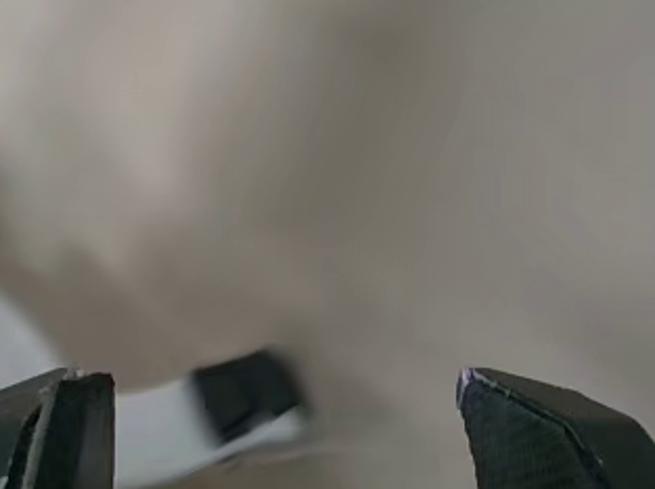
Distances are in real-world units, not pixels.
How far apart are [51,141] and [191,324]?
81 millimetres

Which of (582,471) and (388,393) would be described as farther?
(388,393)

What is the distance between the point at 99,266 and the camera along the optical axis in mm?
186

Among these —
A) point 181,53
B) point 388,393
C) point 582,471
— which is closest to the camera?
point 582,471

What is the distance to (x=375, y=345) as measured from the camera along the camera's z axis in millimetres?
140

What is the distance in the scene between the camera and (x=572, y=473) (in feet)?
0.25

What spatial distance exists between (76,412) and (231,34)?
0.420 feet

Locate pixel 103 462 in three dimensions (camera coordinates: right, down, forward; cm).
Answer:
(-2.4, 2.3, 8.3)

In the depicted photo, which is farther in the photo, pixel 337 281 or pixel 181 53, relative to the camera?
pixel 181 53

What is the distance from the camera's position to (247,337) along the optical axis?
0.15m

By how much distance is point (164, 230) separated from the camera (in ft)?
0.58

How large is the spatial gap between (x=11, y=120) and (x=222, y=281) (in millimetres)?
103

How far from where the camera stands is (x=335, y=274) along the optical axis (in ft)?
0.49

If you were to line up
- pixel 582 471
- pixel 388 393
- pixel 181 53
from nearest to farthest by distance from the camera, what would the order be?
1. pixel 582 471
2. pixel 388 393
3. pixel 181 53

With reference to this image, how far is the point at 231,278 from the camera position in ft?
0.53

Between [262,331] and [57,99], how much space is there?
104mm

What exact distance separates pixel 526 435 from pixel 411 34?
0.09 m

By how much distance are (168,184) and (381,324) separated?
0.221 feet

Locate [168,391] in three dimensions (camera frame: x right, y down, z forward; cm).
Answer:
(-2.6, 2.4, 13.0)

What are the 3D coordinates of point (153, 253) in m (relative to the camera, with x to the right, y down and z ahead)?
(-0.039, 0.002, 0.178)

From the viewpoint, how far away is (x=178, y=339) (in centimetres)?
16.5

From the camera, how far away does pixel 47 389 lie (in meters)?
0.08
